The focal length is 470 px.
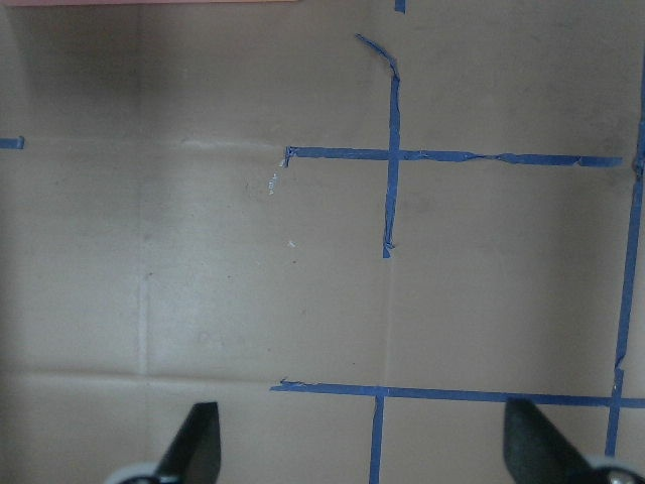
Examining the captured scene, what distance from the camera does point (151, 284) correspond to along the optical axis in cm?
48.1

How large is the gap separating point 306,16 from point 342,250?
0.750ft

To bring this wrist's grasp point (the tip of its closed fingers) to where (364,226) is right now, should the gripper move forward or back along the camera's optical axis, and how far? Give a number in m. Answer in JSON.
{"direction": "forward", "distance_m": 0.307}

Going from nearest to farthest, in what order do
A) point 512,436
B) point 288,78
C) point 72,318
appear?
1. point 512,436
2. point 288,78
3. point 72,318

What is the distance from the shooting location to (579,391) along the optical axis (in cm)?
47.6

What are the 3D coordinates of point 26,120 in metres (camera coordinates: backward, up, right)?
(-0.469, 0.122, -0.300)

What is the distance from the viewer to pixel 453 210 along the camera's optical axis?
46.3cm

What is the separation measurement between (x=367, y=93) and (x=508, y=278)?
0.755 feet

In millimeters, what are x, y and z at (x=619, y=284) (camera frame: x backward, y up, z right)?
(-464, -42, 292)

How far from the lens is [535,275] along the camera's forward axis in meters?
0.47

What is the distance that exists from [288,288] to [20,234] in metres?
0.28

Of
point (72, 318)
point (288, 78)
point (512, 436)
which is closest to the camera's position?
point (512, 436)

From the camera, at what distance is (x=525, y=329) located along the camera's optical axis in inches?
18.57

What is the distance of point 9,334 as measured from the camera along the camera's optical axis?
492 mm

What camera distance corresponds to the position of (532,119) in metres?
0.45

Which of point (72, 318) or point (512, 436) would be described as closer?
point (512, 436)

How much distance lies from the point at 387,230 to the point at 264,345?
172 millimetres

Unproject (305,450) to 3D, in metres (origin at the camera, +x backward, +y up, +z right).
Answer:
(-0.493, -0.219, -0.020)

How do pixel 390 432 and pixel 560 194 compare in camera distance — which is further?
pixel 390 432

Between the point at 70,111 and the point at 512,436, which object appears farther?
the point at 70,111

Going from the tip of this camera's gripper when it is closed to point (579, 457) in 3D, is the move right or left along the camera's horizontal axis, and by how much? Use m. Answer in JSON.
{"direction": "right", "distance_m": 0.050}

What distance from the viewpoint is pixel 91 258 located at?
481 millimetres

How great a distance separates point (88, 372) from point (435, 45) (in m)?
0.48

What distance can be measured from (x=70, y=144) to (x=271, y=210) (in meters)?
0.21

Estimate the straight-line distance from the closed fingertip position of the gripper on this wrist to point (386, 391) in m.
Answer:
0.34

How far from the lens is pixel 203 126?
18.25 inches

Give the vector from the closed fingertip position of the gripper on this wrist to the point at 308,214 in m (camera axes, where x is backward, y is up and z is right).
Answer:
(-0.308, 0.085, -0.027)
